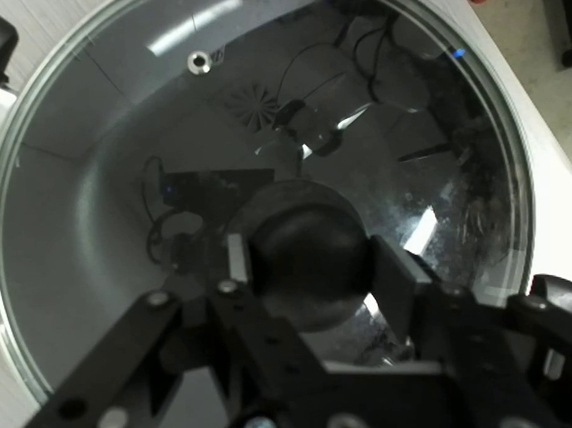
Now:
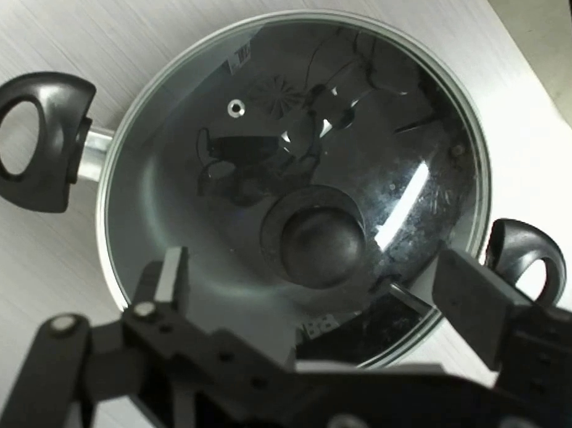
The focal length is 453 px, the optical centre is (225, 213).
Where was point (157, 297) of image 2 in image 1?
on the gripper
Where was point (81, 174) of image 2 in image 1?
out of view
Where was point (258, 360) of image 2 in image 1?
on the gripper
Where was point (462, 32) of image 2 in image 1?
hidden
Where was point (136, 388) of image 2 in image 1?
on the gripper
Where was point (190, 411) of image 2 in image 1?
on the gripper
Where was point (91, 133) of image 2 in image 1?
out of view
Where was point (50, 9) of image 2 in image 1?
out of view
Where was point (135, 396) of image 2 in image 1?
on the gripper
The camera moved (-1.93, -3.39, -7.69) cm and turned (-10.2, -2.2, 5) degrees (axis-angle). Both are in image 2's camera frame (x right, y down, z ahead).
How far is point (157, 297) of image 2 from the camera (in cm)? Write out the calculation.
Match in image 1: it moves with the camera, so can't triangulate
Depth ≈ 12.4 cm
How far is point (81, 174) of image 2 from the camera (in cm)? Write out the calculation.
Match in image 1: out of view, so can't triangulate
Depth ≈ 28.2 cm
